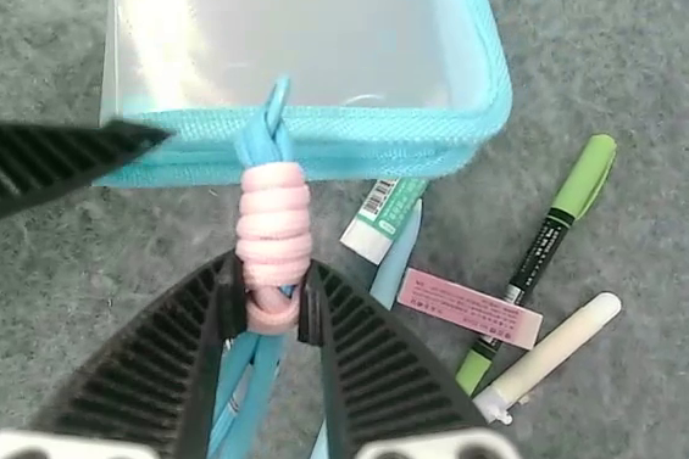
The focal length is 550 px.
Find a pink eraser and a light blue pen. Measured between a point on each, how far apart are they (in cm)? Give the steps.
Pink eraser: at (470, 309), depth ≈ 23.4 cm
Light blue pen: at (390, 247), depth ≈ 23.8 cm
Difference in the image plane ≈ 4.2 cm
Depth difference = 23.8 − 23.4 = 0.4 cm
Distance = √(difference in the image plane² + depth difference²) = √(4.2² + 0.4²) = 4.2 cm
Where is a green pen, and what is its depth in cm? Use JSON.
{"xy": [543, 241], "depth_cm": 25.0}
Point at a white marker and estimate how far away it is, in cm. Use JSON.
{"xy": [549, 362], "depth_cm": 24.9}
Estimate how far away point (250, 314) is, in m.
0.13
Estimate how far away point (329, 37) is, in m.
0.22
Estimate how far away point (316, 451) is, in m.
0.24
